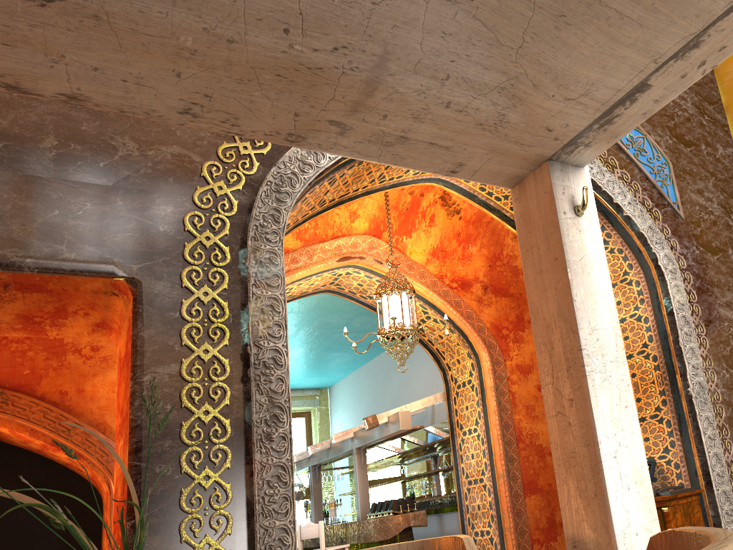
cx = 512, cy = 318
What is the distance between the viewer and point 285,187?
387 centimetres

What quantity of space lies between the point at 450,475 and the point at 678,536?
9271 mm

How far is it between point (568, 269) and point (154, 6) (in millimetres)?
1413

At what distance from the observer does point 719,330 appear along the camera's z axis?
20.7 feet

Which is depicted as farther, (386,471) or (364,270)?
(386,471)

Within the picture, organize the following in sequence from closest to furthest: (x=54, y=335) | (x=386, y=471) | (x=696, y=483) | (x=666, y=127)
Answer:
1. (x=54, y=335)
2. (x=696, y=483)
3. (x=666, y=127)
4. (x=386, y=471)

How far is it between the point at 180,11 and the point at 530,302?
56.2 inches

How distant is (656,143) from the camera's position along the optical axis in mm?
6641

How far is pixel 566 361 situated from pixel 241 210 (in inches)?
103

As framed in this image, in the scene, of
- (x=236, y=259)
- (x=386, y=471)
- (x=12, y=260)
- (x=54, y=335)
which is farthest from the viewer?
(x=386, y=471)

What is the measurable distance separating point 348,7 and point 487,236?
723 cm

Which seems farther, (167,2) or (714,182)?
(714,182)

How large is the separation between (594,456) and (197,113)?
1618 mm

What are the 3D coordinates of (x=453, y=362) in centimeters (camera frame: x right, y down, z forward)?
(-87, 65, 897)

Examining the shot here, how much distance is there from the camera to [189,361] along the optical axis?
334 cm

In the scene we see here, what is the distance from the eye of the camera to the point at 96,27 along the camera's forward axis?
142 centimetres

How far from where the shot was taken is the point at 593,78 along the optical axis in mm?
1888

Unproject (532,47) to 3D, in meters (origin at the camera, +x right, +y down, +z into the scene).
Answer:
(0.04, -0.79, 1.78)

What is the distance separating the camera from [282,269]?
3.72 meters

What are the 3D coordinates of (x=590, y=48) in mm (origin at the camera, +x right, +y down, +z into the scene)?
(211, -784, 1769)

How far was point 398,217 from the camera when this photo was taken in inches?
312

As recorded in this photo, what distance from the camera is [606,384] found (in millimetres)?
2131

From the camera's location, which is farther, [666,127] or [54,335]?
[666,127]
